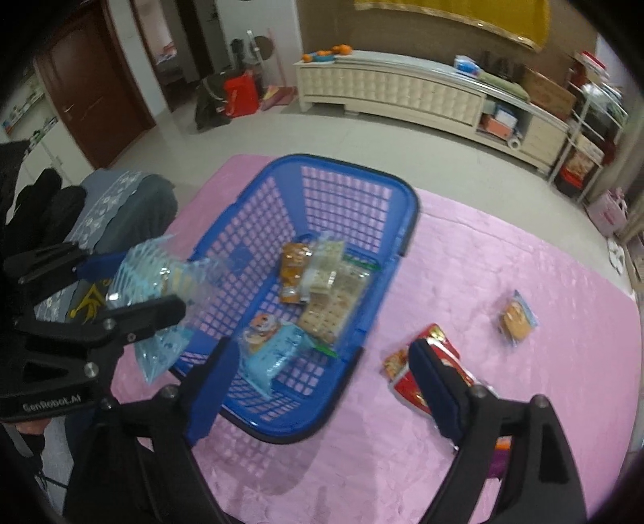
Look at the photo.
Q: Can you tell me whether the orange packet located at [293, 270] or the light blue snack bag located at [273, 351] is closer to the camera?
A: light blue snack bag
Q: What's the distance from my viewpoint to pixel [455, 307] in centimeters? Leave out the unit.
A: 29.4
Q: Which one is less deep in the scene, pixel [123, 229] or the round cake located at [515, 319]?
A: round cake located at [515, 319]
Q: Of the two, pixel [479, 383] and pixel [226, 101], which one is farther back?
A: pixel [226, 101]
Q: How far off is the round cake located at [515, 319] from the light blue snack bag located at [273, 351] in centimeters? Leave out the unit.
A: 30.9
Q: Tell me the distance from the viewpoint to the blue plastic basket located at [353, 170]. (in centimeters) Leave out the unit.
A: 24.9
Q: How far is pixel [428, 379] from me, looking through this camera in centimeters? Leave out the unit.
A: 8.6
